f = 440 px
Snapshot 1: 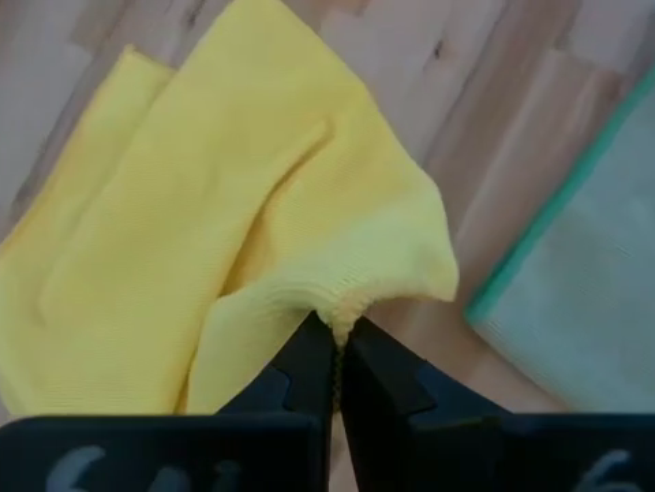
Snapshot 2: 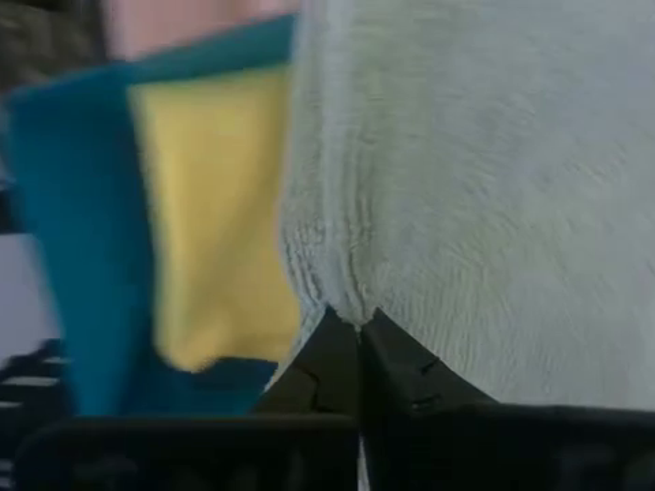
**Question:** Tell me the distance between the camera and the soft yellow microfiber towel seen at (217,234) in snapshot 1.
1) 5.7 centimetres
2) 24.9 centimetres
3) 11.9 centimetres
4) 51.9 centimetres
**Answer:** 2) 24.9 centimetres

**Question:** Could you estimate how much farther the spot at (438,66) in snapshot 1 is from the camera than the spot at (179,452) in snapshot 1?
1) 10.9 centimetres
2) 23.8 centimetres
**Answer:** 2) 23.8 centimetres

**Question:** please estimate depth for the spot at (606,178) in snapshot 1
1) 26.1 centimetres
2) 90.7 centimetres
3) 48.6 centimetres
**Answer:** 1) 26.1 centimetres

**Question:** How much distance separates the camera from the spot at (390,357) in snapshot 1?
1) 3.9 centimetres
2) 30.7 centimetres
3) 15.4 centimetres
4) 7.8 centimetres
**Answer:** 4) 7.8 centimetres

